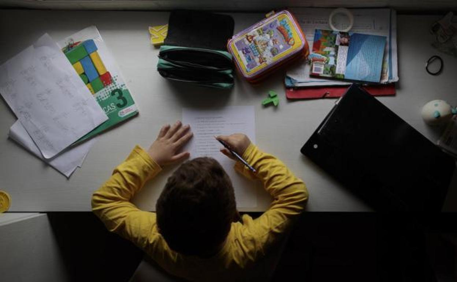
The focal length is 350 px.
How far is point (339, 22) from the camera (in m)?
0.997
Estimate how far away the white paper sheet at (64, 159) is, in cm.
97.6
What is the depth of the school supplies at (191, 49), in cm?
96.7
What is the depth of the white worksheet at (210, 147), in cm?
96.7
